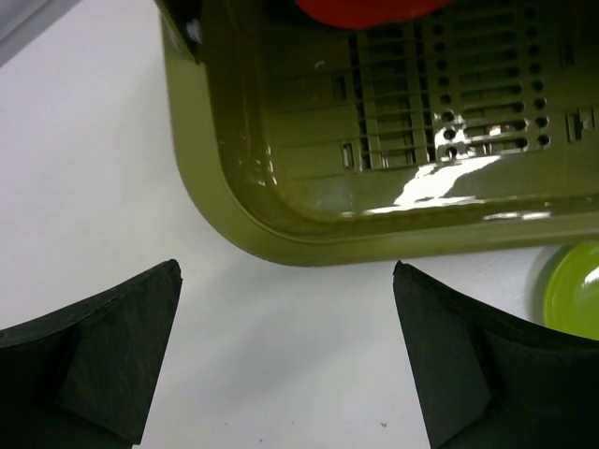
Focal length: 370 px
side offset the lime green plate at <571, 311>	right: 246 millimetres
